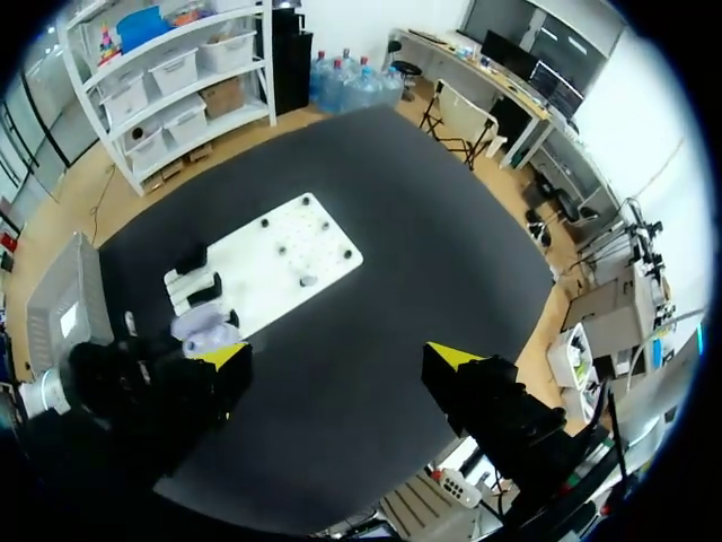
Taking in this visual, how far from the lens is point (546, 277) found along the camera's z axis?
0.413 meters

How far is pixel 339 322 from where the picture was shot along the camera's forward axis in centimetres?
33.0

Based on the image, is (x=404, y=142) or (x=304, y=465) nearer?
(x=304, y=465)

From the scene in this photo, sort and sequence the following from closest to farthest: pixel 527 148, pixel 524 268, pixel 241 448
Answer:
pixel 241 448, pixel 524 268, pixel 527 148

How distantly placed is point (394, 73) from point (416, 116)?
1.824ft

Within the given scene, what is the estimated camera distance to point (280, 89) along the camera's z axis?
140.3 centimetres

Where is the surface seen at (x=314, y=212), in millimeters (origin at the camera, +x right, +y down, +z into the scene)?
(-54, -84, 388)

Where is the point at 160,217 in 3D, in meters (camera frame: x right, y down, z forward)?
(-0.365, -0.091, 0.359)

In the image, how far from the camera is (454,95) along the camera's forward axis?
1012 mm

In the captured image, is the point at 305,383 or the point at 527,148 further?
the point at 527,148

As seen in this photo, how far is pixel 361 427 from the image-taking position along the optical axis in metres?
0.274

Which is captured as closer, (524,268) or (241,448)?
(241,448)

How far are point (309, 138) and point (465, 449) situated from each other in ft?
2.333

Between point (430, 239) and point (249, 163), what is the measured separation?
38.2cm

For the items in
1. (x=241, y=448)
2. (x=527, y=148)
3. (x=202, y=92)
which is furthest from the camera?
(x=527, y=148)

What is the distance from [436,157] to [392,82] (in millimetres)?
1392

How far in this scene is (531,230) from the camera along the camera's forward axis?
144.4 centimetres

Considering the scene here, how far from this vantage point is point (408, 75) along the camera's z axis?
5.322 ft

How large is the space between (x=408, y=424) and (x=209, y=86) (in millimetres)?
1890

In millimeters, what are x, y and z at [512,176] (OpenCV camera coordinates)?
(1490, -778, 1656)

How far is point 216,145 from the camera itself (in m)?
1.429

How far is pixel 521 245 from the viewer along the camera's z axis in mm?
436

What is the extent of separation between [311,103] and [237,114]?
0.692m
